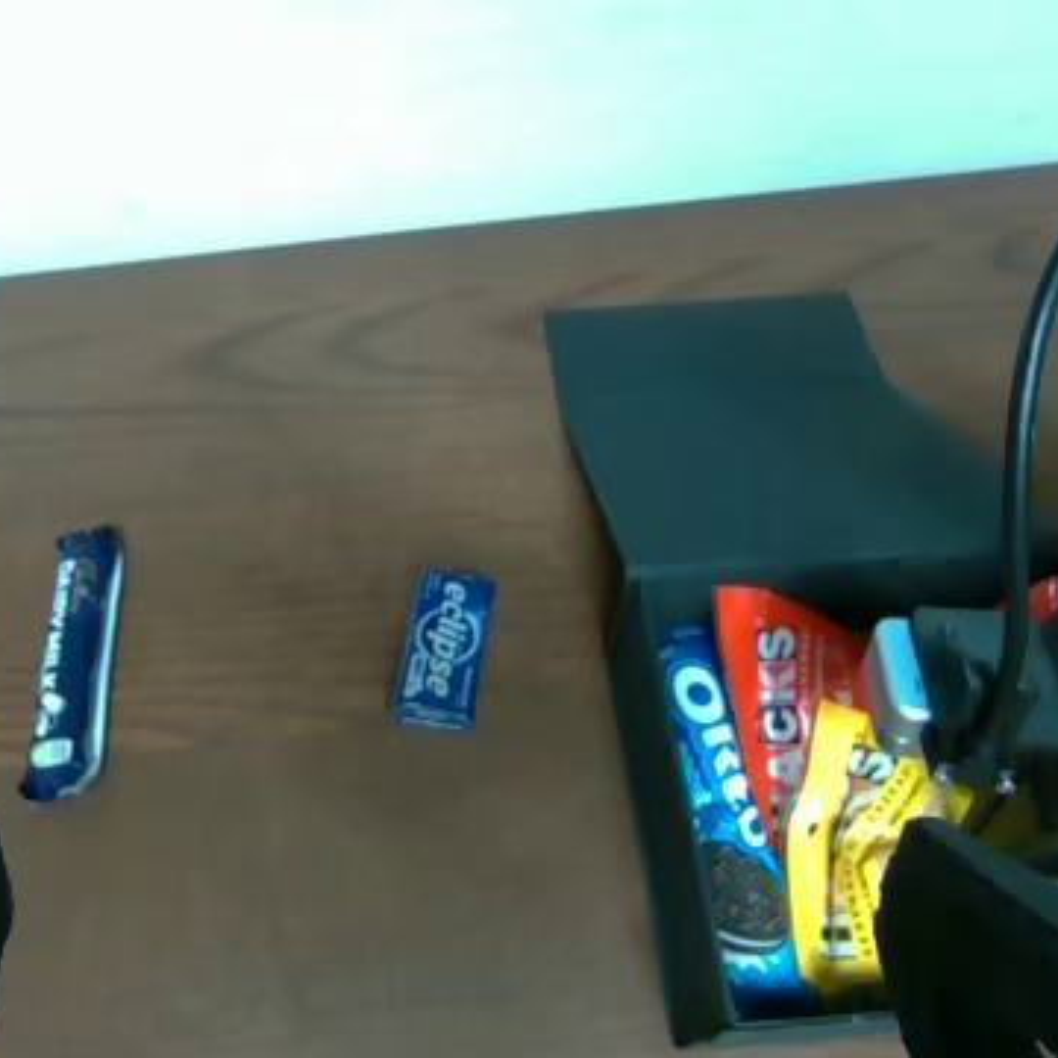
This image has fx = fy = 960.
Q1. Would a coin placed midway between the blue Cadbury Dairy Milk bar at column 92, row 556 and the Oreo bar at column 445, row 645 be on the right of the Oreo bar at column 445, row 645 in the photo?
A1. No.

Q2. If someone who confuses left with right were asked to point at the object on the right here, which would they point at, the blue Cadbury Dairy Milk bar at column 92, row 556 or the Oreo bar at column 445, row 645?
A2. The blue Cadbury Dairy Milk bar.

